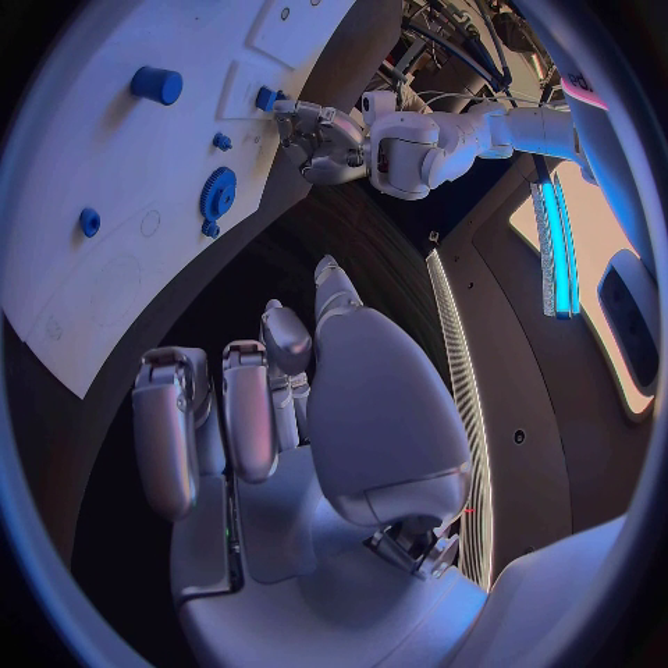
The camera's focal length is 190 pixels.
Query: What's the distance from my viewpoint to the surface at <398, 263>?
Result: Approximately 1.78 metres.
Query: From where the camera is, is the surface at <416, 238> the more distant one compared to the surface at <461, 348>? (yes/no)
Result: Yes.
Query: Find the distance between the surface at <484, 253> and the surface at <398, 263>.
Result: Approximately 1.53 metres.
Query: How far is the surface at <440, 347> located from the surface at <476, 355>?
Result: It comes to 0.49 metres.
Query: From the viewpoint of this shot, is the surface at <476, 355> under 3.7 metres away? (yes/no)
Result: Yes.
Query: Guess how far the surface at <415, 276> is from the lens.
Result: The surface at <415, 276> sits about 2.03 metres away.
